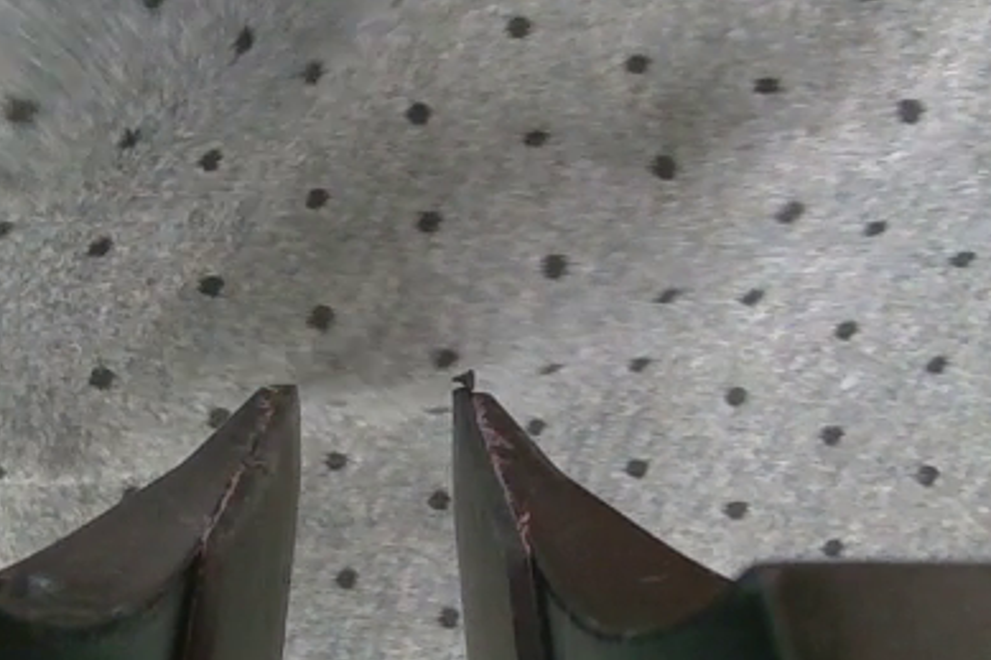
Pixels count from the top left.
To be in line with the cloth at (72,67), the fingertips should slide 4.5 centimetres to the left.
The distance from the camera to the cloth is 14.9 centimetres.
